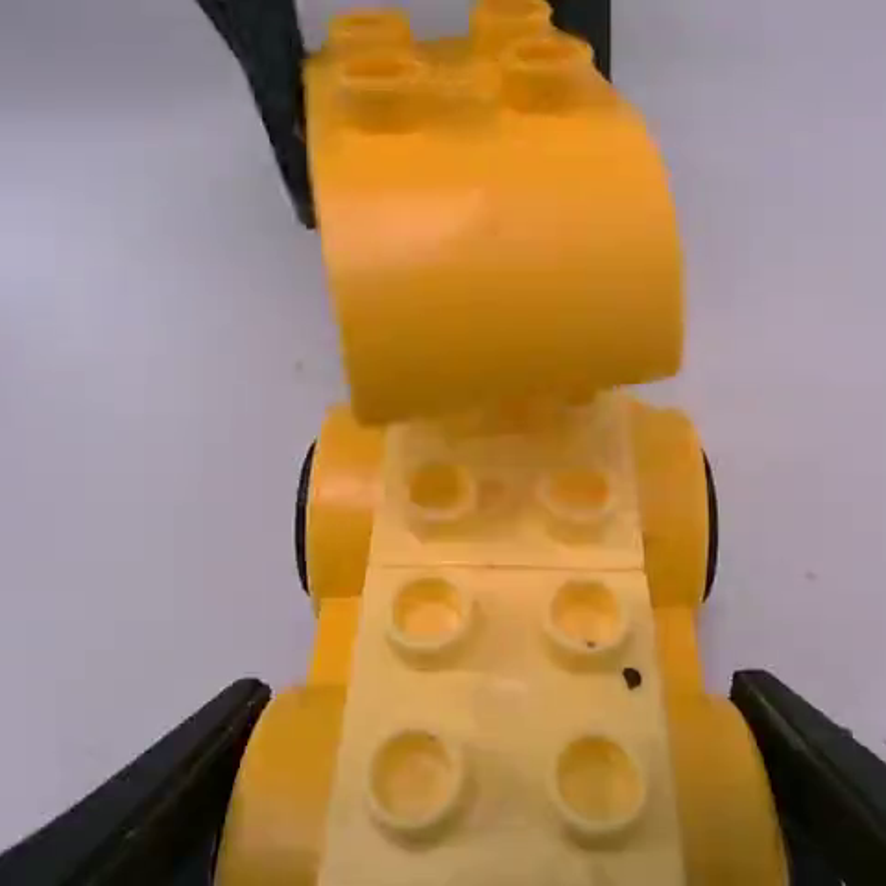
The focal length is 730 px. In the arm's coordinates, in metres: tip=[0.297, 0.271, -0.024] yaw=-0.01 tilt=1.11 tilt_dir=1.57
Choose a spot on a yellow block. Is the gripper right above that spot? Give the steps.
Yellow block: at (495, 213)
Going straight down, the gripper lands at: (505, 716)
Error right in the image ≈ 0.000 m
Error up in the image ≈ 0.024 m
Image right, in the arm's axes = (cos(yaw), sin(yaw)) = (cos(-0.01), sin(-0.01)) = (1.000, -0.010)
Image up, in the arm's axes = (-sin(yaw), cos(yaw)) = (0.010, 1.000)
Move = error right · image right + error up · image up = 0.000 · (1.000, -0.010) + 0.024 · (0.010, 1.000) = (0.000, 0.024) m
New position = tip + move = (0.297, 0.271) + (0.000, 0.024) = (0.297, 0.295) m
Distance to move = √(0.000² + 0.024²) = 0.024 m
Lined up (within 0.02 m)? 0.024 ≥ 0.02, so no
